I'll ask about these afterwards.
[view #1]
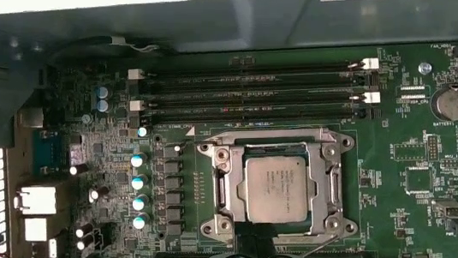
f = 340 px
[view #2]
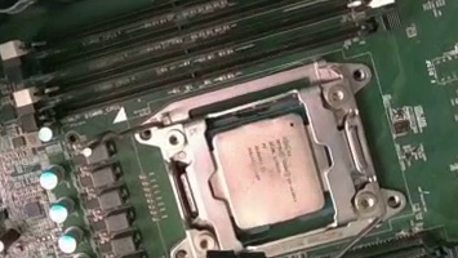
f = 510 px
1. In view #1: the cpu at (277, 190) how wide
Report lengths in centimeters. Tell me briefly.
Around 3.9 cm across.
